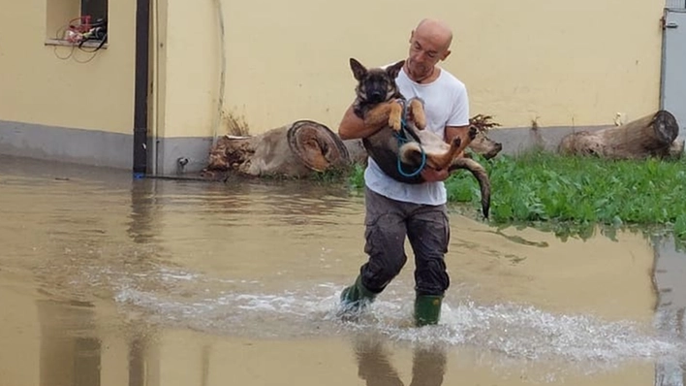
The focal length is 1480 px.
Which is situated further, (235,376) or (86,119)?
(86,119)

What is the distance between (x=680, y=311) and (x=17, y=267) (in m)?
4.33

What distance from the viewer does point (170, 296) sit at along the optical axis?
9037 millimetres

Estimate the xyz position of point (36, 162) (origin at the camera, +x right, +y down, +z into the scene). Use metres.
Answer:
(-3.31, -0.33, 16.15)

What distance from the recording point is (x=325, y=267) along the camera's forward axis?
10184 mm

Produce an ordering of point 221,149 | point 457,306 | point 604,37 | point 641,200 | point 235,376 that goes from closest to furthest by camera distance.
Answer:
point 235,376, point 457,306, point 641,200, point 221,149, point 604,37

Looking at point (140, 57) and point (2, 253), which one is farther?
point (140, 57)

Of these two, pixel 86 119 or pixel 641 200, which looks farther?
pixel 86 119

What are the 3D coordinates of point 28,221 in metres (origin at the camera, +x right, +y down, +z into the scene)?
(-2.49, 0.22, 11.85)

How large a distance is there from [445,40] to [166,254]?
3.61 m

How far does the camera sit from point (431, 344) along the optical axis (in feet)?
25.8

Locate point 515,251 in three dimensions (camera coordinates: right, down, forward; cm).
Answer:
(130, 44, 1108)

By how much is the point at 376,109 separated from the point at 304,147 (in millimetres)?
7283

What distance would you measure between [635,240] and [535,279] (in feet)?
6.67

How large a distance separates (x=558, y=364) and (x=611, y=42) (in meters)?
11.6

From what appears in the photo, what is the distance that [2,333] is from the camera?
26.2 feet

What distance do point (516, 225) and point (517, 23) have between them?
5934mm

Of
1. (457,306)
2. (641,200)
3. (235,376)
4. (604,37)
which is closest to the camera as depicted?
(235,376)

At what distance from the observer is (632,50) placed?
61.5 feet

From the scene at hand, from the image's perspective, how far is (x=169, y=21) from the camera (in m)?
15.0

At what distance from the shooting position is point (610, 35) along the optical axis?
18.6 m

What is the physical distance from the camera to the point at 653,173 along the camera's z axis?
14460mm

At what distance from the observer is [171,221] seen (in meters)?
12.1
